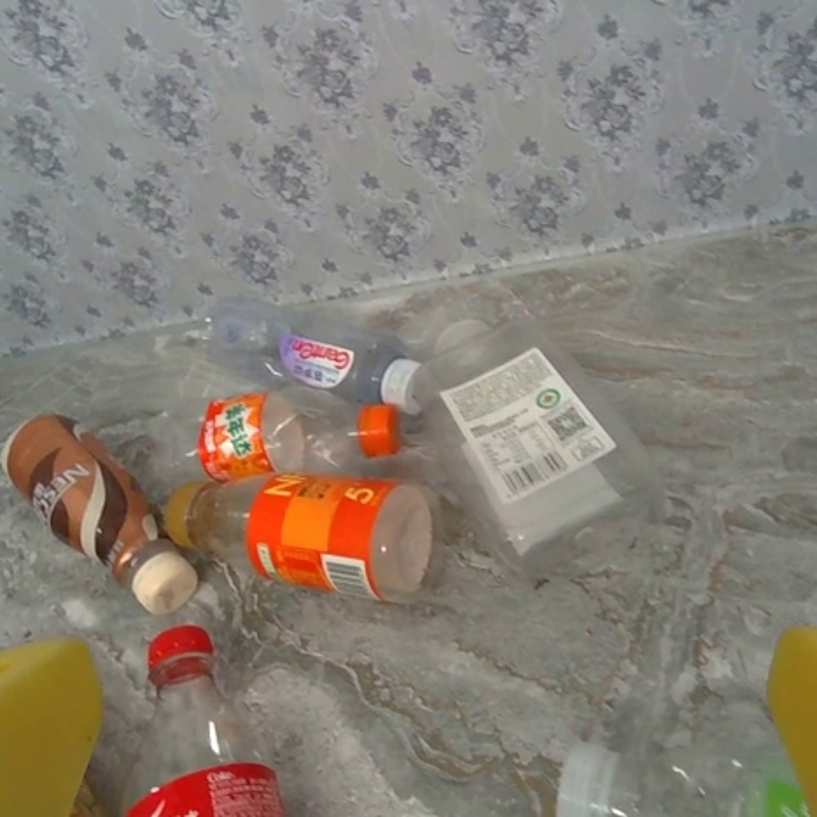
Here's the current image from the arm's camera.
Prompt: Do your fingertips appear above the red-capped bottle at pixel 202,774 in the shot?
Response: Yes.

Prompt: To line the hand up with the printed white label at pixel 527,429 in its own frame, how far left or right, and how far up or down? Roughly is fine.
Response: Right 5cm, down 8cm.

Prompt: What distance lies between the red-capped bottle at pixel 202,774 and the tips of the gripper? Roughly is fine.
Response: 22cm.

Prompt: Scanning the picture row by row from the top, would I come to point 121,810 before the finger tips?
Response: No.

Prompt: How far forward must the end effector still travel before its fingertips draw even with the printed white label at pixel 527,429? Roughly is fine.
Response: 24cm.

